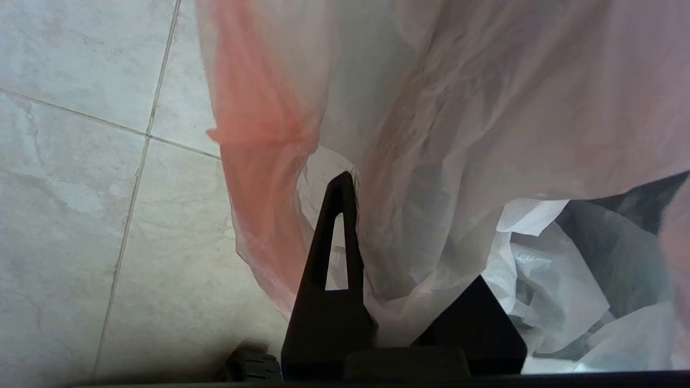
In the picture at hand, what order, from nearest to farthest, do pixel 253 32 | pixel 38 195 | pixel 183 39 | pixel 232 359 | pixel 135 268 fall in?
pixel 253 32, pixel 183 39, pixel 38 195, pixel 135 268, pixel 232 359

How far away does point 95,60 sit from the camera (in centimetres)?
28.5

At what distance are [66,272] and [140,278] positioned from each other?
2.91 inches

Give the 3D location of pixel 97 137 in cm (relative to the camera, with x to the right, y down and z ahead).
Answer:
(-22.3, -5.5, 31.7)

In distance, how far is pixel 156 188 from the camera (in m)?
0.35

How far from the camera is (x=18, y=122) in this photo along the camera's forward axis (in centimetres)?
29.9

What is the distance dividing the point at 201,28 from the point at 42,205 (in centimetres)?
23.9

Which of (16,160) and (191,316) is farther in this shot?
(191,316)

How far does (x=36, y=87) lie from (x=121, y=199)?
0.12 meters

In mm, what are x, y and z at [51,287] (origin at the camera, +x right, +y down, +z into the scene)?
(-330, 101, 394)

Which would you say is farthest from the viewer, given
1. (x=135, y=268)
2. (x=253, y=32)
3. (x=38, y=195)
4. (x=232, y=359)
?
(x=232, y=359)

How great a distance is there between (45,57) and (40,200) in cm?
14.1

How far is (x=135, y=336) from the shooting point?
456mm

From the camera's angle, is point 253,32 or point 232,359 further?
point 232,359

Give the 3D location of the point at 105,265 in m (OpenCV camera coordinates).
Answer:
(-0.266, 0.076, 0.391)

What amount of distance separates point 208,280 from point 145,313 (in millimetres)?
96

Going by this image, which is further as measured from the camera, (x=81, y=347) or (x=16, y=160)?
(x=81, y=347)

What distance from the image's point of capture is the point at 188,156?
13.39 inches

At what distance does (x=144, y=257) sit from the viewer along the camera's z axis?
15.54 inches

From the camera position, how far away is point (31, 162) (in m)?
0.32

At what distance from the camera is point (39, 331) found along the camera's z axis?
16.71 inches

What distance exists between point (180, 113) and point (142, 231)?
14.3 cm

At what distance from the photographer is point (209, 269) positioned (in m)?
0.42
